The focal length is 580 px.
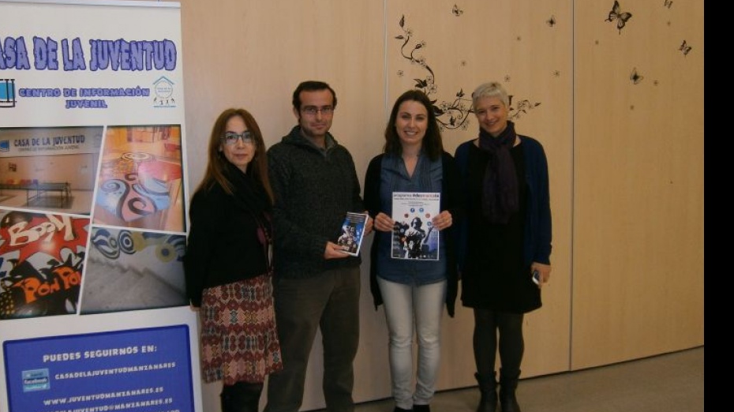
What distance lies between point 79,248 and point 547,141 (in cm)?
286

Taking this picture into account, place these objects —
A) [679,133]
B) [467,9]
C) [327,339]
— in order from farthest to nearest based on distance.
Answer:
[679,133] > [467,9] > [327,339]

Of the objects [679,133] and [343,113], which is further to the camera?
[679,133]

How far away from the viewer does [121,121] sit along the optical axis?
2492 millimetres

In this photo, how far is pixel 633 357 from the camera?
427 cm

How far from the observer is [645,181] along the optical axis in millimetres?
4243

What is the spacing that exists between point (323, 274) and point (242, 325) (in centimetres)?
54

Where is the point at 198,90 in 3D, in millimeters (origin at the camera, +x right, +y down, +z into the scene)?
(-896, -615, 3052)

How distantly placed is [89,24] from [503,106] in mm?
1987

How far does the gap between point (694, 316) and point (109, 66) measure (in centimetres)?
433

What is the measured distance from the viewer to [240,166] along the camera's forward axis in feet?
7.93

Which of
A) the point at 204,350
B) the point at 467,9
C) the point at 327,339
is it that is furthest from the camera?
the point at 467,9

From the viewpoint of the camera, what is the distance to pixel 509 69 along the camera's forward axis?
3.73 m

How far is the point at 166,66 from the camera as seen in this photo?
2.54 m

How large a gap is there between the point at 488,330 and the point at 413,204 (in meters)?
0.84

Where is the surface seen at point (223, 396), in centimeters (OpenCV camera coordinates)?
(-60, 81, 241)

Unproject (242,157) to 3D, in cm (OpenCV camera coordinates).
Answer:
(-52, -20, 239)

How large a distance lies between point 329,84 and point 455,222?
1.04 meters

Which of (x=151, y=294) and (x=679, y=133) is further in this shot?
(x=679, y=133)

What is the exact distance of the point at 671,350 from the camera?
4436 millimetres

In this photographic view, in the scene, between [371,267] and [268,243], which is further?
[371,267]

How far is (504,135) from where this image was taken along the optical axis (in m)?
3.06

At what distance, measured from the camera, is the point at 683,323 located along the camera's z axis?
4.48 metres
